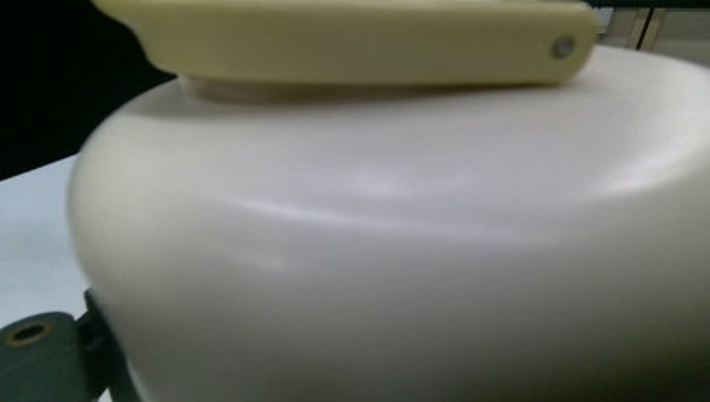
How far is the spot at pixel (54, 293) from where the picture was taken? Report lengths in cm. 22
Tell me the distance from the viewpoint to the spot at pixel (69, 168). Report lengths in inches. 14
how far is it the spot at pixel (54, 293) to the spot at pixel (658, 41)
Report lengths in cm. 149
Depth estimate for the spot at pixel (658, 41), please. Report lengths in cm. 108
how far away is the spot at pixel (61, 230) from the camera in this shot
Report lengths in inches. 11
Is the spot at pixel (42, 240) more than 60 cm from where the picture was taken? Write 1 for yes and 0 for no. 0
